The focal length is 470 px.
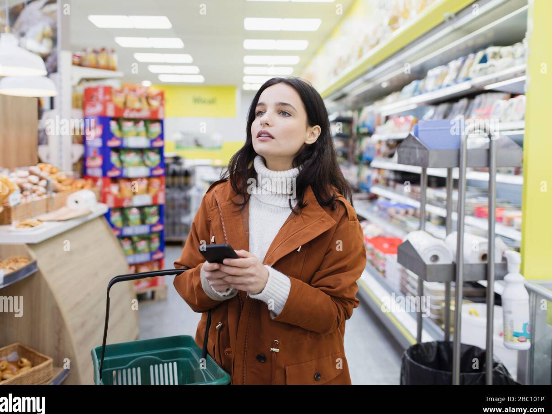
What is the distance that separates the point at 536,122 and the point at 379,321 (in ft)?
8.74

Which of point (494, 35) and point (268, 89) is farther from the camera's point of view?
point (494, 35)

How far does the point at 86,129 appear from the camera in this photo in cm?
456

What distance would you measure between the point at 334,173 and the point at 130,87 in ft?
12.2

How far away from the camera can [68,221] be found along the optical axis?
9.55 ft

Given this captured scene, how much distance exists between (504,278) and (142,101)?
3.80 m

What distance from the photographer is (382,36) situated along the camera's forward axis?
453 centimetres

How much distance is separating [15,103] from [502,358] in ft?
12.7

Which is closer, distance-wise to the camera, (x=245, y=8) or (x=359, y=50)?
(x=359, y=50)

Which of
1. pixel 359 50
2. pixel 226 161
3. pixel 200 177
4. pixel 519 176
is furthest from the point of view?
pixel 226 161

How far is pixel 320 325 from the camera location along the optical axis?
1.30 m

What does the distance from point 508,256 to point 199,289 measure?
1448 mm

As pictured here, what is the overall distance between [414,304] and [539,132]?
2.03 m

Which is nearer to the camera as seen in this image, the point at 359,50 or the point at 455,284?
the point at 455,284

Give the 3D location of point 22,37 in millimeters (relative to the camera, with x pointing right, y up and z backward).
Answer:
(-2270, 1517, -4202)

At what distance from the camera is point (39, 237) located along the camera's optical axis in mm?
2426

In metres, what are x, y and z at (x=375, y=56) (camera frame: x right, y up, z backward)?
(0.94, 1.41, -4.42)

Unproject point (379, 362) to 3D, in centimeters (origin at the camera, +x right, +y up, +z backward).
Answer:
(74, -112, -339)

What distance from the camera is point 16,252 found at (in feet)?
7.76

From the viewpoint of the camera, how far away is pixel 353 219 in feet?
4.58

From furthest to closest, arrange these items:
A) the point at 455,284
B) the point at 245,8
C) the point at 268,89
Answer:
the point at 245,8 → the point at 455,284 → the point at 268,89

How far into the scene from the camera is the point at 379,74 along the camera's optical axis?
483 centimetres
